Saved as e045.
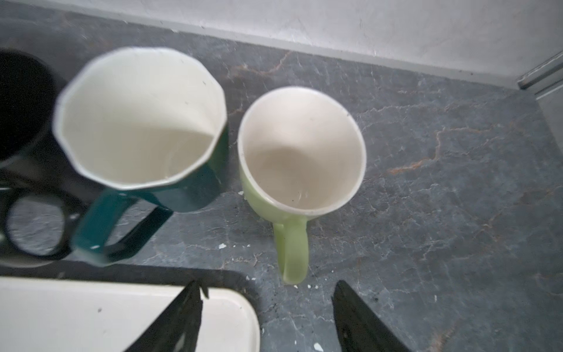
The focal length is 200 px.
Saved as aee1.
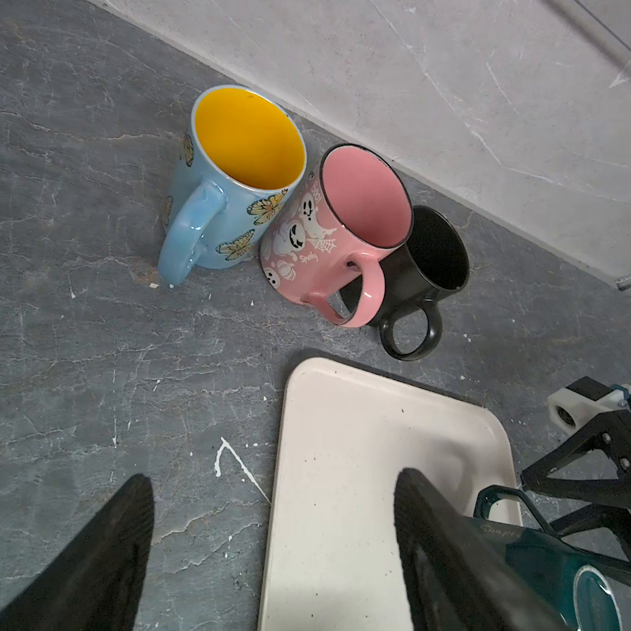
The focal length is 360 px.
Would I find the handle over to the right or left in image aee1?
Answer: left
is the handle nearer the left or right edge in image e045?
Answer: left
